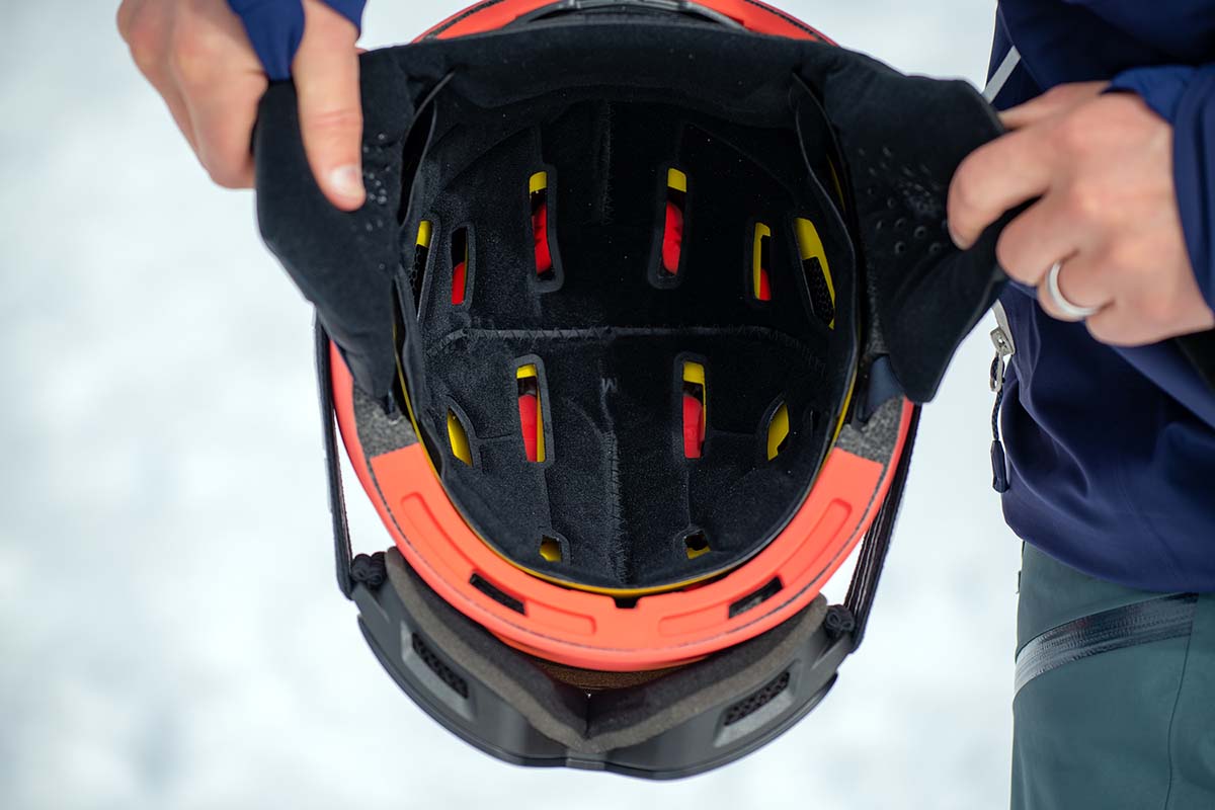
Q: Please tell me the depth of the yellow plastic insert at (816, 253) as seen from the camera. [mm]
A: about 685 millimetres
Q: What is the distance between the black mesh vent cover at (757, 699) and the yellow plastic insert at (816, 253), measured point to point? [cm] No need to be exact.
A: about 17 centimetres
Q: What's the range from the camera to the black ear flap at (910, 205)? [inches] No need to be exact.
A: about 23 inches
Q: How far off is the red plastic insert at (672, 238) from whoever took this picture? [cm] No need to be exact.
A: about 74 centimetres
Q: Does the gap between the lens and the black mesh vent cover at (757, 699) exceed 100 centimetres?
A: no
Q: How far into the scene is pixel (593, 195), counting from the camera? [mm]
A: about 727 millimetres
